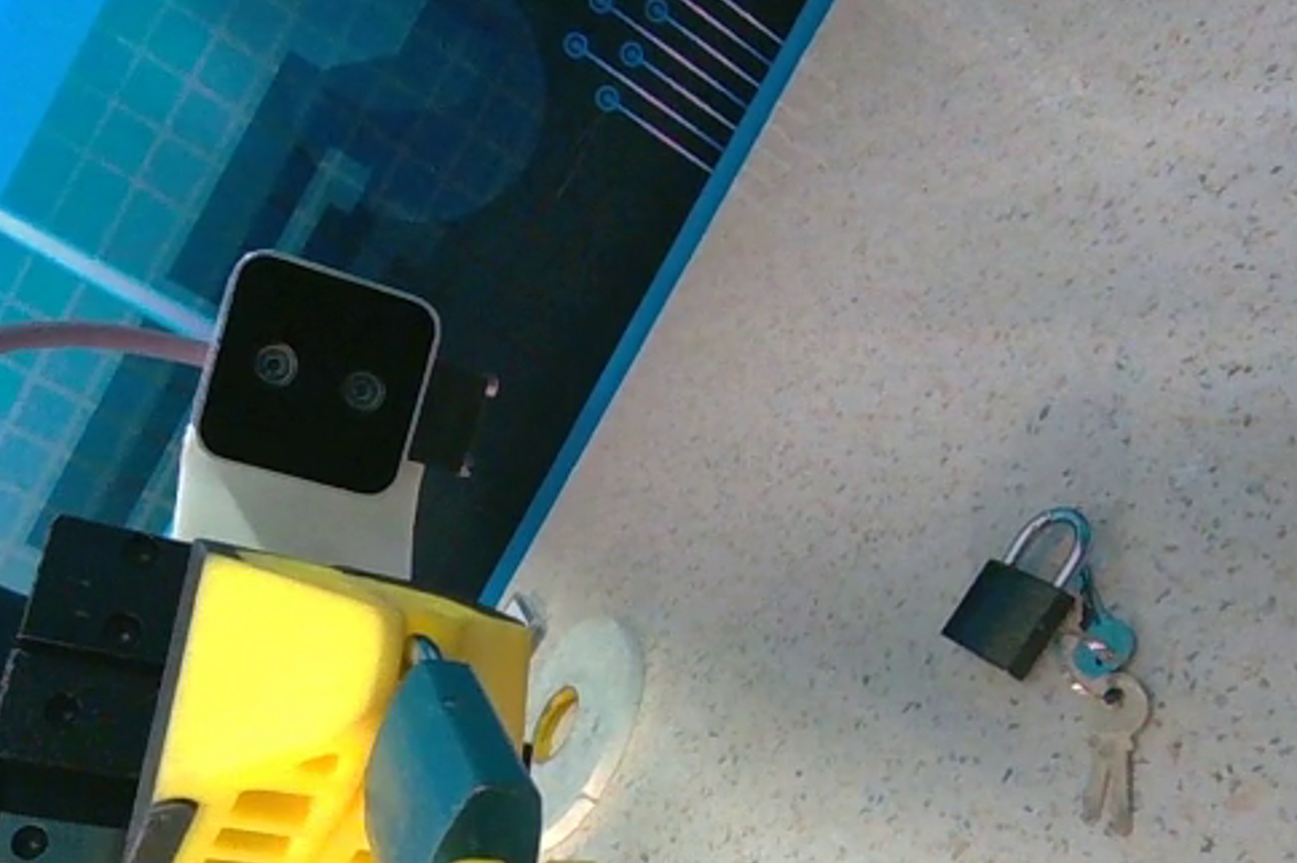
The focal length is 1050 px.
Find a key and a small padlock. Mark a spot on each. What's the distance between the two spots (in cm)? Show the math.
Key: at (1118, 695), depth: about 26.7 cm
Small padlock: at (1011, 612), depth: about 29.9 cm
Offset across the image: about 2.3 cm
Depth offset = 29.9 - 26.7 = 3.2 cm
Total distance = sqrt(offset across the image^2 + depth offset^2) = sqrt(2.3^2 + 3.2^2) = 3.9 cm
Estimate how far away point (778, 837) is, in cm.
35.8
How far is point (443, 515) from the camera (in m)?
0.782
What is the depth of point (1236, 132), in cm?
32.6
